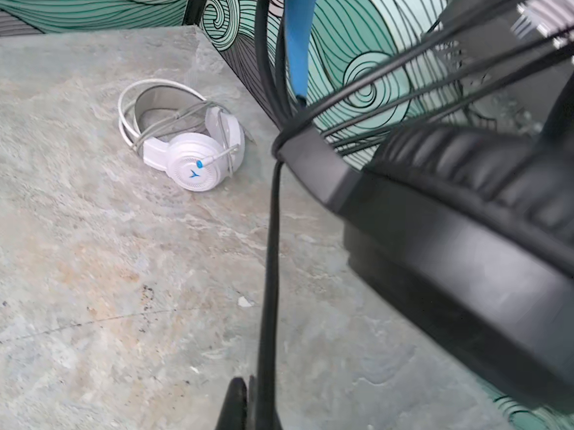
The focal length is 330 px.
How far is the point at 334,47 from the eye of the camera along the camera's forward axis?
63.0 centimetres

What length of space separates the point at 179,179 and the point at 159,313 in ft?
0.63

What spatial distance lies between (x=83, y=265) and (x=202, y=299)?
163 mm

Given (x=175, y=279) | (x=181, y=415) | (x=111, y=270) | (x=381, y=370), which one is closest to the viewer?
(x=181, y=415)

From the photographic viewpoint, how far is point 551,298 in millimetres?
96

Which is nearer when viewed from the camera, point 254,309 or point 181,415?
point 181,415

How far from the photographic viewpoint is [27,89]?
1.531 feet

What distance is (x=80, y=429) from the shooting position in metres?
0.33

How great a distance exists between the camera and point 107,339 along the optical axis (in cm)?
37.6

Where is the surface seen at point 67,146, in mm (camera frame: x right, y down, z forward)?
(-332, -98, 461)

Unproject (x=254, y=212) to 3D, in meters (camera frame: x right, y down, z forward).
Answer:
(-0.060, -0.005, 0.589)

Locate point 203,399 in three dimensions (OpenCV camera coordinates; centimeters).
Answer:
(-10.4, 21.2, 40.3)

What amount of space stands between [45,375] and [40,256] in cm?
13.0

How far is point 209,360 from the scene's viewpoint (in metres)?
0.43

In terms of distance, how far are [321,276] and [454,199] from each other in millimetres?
502

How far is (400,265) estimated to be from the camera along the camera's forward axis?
116 millimetres

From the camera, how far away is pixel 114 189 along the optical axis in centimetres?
46.8

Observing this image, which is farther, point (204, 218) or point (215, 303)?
point (204, 218)

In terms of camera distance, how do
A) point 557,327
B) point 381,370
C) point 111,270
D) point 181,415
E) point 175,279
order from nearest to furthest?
1. point 557,327
2. point 181,415
3. point 111,270
4. point 175,279
5. point 381,370

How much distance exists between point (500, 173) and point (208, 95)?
0.65 m

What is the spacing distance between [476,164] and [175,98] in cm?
57.4

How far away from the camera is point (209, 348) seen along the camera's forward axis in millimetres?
435
